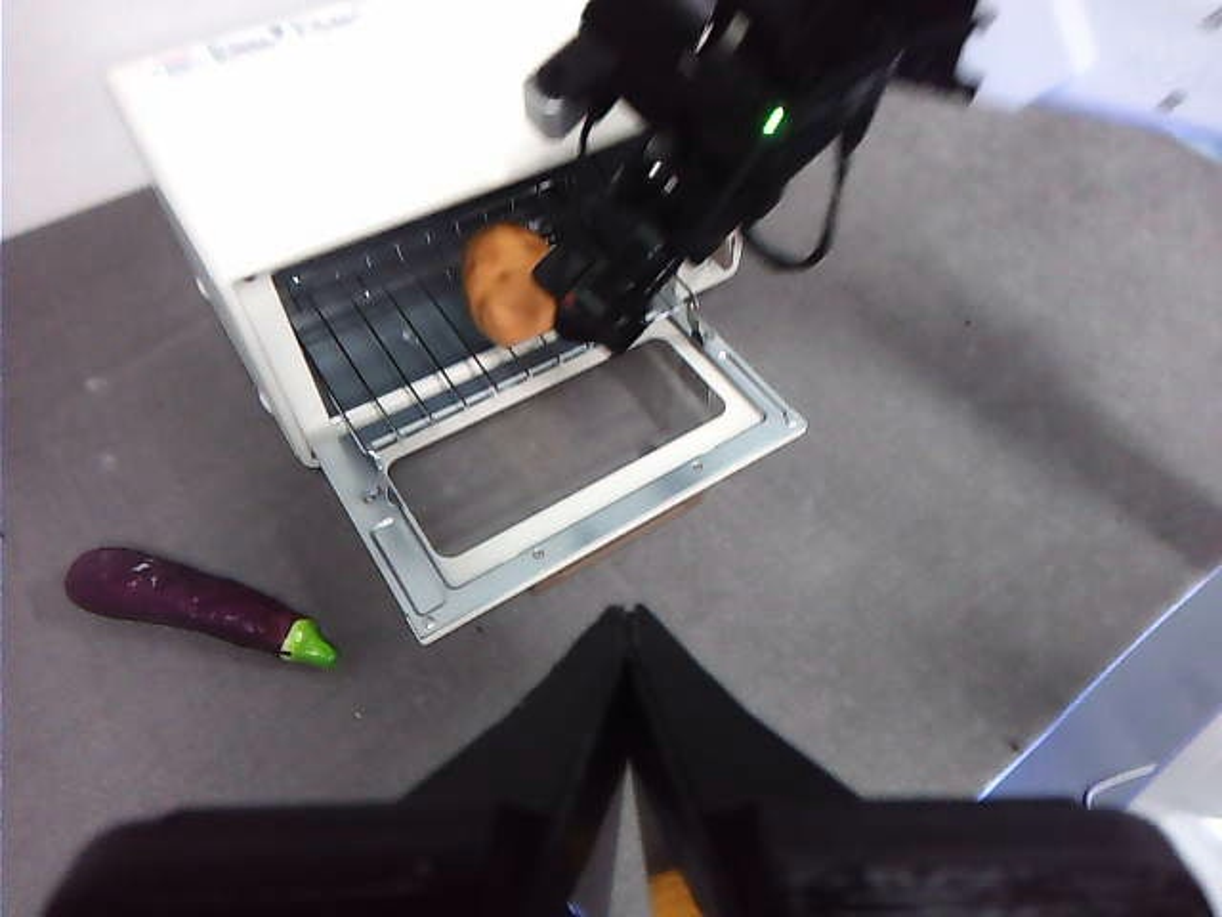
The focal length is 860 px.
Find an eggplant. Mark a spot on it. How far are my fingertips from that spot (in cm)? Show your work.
Where the fingertips would meet: at (632, 668), depth ≈ 12.3 cm
Eggplant: at (125, 583), depth ≈ 51.1 cm
Ahead = object depth - fingertip depth = 51.1 - 12.3 = 38.8 cm
Right of the fingertips ≈ -29.4 cm
Down from the fingertips ≈ 4.3 cm
Total distance = sqrt(ahead^2 + right^2 + down^2) = sqrt(38.8^2 + (-29.4)^2 + 4.3^2) = 48.9 cm
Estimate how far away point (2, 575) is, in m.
0.551
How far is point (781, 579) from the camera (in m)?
0.572
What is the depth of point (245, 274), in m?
0.429
